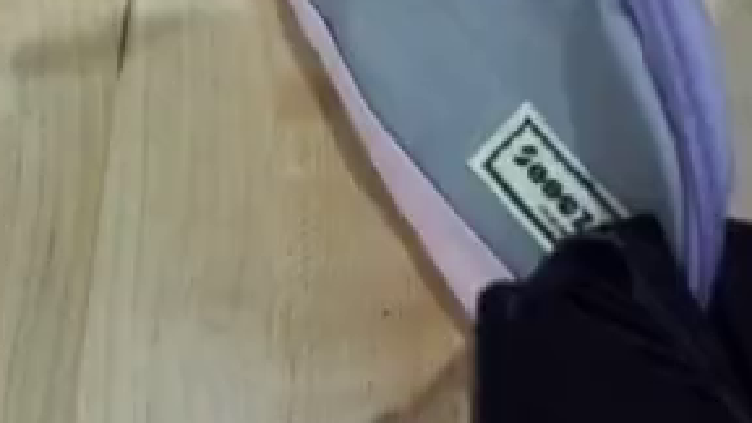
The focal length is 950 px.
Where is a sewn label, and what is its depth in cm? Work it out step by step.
Location: (541, 181)
Endpoints: (512, 216), (576, 157)
Size in pixels = sqrt((576 - 512)^2 + (216 - 157)^2) = 87 px
True size ≈ 1.9 cm
Distance from the camera = focal length * true size / size in pixels = 950 * 1.9 / 87 = 20.7 cm
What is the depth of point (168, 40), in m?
0.283
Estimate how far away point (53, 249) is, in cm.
24.6
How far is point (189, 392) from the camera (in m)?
0.235
